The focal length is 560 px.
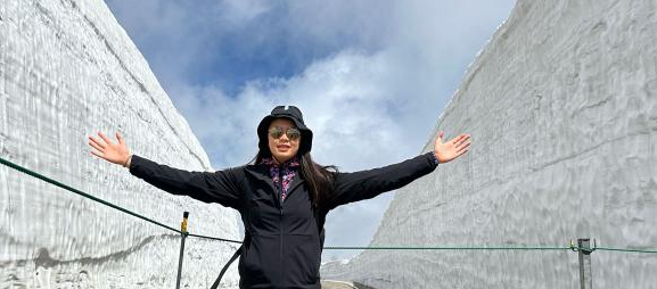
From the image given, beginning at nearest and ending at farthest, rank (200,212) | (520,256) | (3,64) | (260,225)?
(260,225)
(3,64)
(520,256)
(200,212)

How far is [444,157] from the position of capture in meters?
2.88

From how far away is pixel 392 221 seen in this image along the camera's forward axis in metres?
29.1

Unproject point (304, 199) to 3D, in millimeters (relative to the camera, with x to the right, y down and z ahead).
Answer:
(-111, 252, 2542)

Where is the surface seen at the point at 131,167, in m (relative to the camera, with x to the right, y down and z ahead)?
(-0.95, 0.11, 2.64)

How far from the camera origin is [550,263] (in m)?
7.80

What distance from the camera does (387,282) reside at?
86.8 feet

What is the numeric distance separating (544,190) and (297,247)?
6820 mm

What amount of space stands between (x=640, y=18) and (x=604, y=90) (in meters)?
0.96

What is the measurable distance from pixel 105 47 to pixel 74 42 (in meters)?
2.42

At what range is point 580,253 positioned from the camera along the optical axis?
3.98 metres

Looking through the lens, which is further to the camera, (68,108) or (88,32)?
(88,32)

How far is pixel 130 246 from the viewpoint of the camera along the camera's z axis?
41.3 ft

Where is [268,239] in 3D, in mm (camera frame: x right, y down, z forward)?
(-263, 412, 2402)

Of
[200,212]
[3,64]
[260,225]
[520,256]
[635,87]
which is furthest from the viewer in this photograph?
[200,212]

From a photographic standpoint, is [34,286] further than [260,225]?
Yes

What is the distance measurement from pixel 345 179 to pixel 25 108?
277 inches

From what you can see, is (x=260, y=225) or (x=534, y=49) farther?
(x=534, y=49)

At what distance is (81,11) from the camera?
11349 mm

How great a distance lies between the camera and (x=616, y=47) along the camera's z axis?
6.62 meters

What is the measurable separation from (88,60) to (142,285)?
549 cm

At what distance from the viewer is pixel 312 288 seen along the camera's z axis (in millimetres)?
2349

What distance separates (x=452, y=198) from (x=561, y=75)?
7.64m
